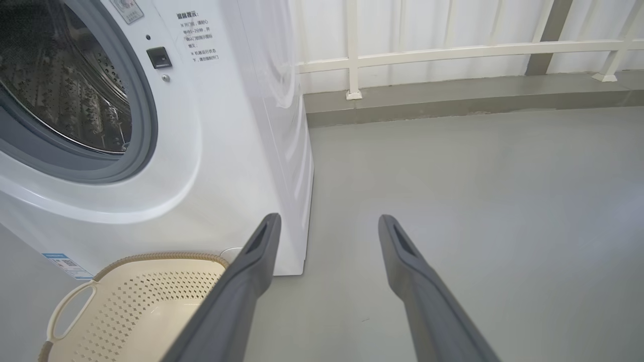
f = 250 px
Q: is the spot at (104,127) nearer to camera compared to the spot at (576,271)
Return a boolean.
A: False
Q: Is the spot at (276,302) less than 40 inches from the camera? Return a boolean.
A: True
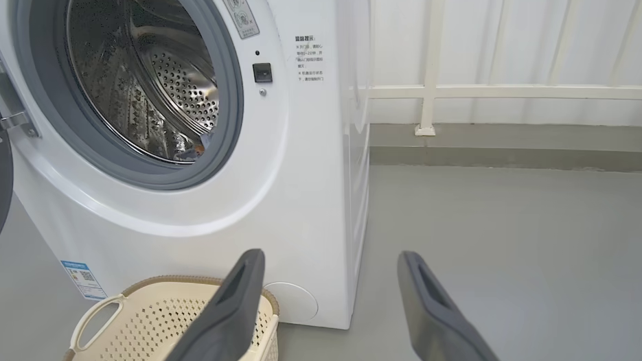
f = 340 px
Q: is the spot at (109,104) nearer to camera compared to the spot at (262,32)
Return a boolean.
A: False
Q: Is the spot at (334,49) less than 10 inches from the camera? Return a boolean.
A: False
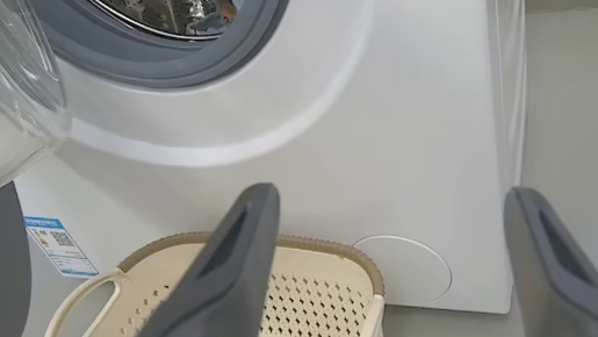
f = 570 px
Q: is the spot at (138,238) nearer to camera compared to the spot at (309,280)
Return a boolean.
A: False
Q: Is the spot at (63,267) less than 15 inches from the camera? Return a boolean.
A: False
